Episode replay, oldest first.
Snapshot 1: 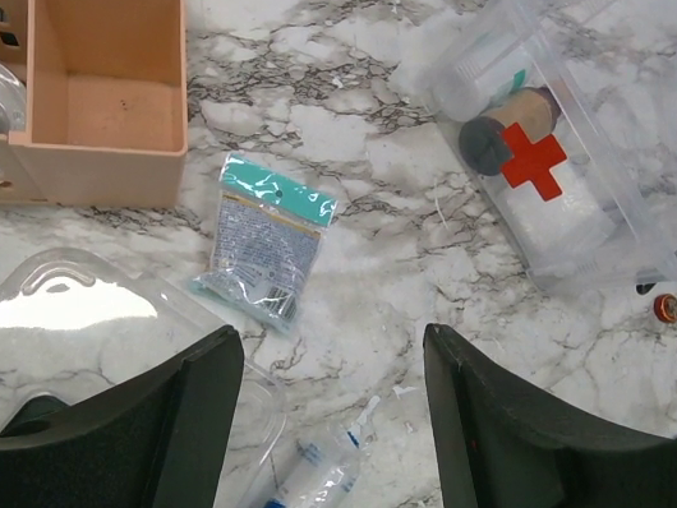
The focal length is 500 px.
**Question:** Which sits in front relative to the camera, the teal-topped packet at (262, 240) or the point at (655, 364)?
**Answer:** the teal-topped packet at (262, 240)

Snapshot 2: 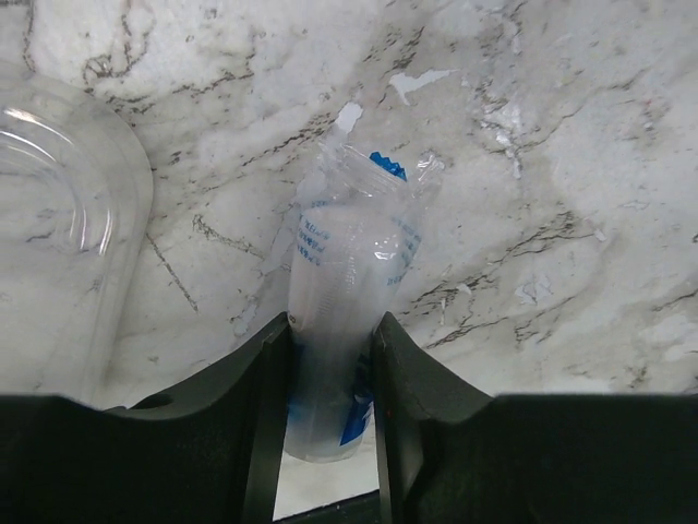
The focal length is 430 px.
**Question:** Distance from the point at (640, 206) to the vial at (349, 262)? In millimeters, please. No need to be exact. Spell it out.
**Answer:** one hundred eighteen millimetres

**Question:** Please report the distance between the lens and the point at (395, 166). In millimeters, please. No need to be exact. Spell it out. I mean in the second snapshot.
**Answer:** one hundred thirty-four millimetres

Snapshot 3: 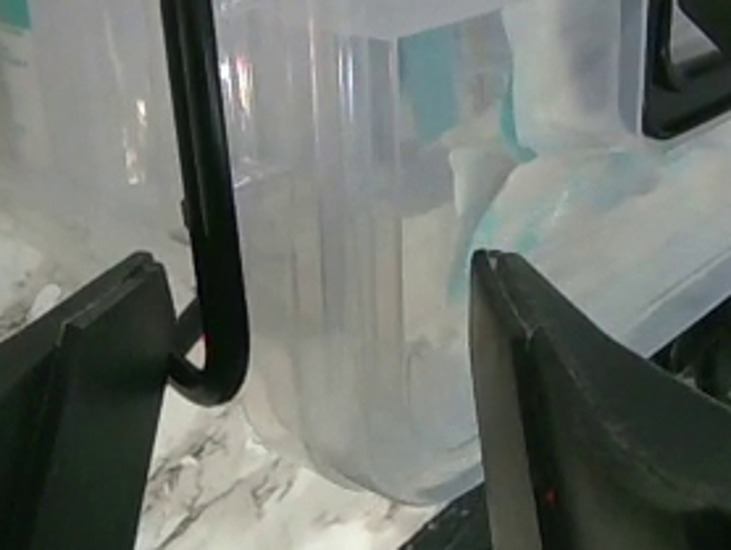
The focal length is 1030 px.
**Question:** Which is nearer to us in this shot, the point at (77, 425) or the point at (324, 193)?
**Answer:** the point at (77, 425)

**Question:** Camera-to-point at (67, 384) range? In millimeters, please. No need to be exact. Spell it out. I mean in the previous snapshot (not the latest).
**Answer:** one hundred fifty-seven millimetres

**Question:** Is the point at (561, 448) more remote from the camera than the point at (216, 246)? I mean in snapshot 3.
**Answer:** nope

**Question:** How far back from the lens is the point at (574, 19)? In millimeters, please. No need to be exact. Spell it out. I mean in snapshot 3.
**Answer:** one hundred fifty-four millimetres

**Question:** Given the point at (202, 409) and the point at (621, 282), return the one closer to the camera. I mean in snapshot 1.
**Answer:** the point at (202, 409)

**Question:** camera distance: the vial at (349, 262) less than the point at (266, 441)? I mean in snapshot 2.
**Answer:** nope

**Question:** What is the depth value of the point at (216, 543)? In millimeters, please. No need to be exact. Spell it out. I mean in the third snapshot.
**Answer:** three hundred thirty-one millimetres

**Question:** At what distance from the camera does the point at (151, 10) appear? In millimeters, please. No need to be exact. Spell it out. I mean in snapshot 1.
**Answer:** two hundred fifty-four millimetres

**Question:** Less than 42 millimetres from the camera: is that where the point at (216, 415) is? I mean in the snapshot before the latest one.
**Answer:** nope

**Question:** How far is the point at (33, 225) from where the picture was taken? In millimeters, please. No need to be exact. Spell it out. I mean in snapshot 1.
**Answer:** two hundred eighty-three millimetres

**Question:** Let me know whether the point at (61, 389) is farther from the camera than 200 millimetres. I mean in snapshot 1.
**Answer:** yep

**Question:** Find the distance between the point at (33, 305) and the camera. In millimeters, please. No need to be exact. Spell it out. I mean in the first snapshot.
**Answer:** two hundred seventy-four millimetres

